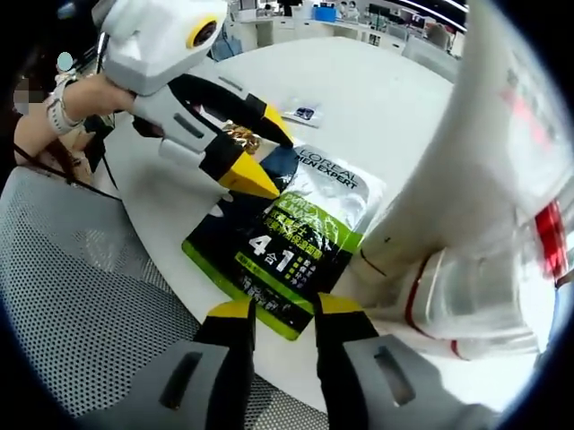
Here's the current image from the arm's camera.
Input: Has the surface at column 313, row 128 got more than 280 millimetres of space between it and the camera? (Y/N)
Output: N
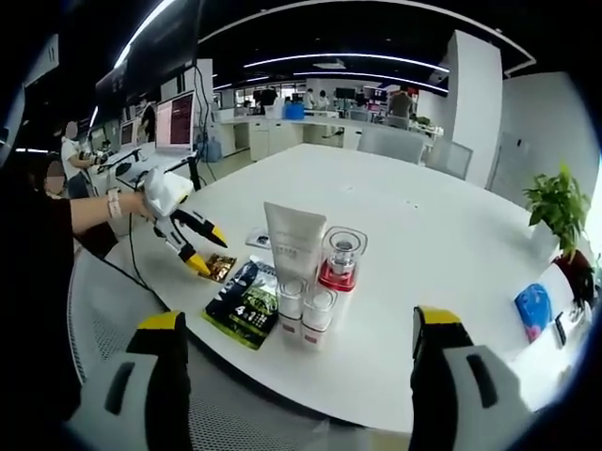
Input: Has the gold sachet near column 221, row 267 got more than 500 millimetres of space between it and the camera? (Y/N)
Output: N
